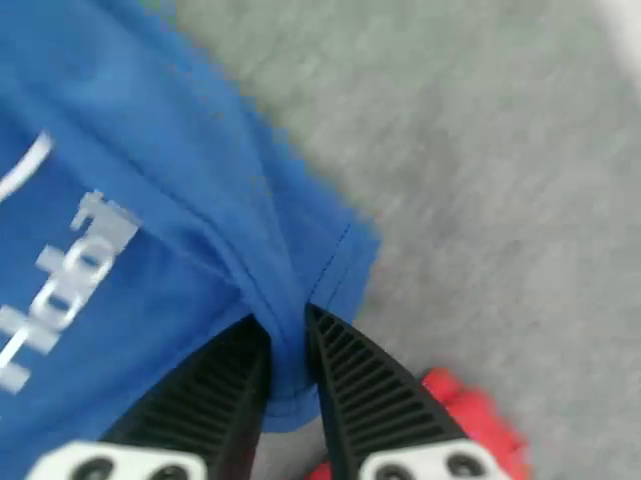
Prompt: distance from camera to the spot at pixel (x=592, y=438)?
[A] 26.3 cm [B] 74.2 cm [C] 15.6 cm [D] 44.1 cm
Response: [A] 26.3 cm

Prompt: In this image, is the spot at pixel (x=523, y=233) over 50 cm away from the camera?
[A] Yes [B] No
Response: [B] No

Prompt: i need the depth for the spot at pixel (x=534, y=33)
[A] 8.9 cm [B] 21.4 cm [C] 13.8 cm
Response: [B] 21.4 cm

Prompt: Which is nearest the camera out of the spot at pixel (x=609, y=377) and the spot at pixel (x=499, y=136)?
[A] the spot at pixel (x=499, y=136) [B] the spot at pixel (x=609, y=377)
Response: [A] the spot at pixel (x=499, y=136)

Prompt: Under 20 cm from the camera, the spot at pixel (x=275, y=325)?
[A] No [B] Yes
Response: [B] Yes

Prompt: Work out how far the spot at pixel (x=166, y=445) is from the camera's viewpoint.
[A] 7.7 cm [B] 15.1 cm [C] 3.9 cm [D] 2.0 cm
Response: [A] 7.7 cm

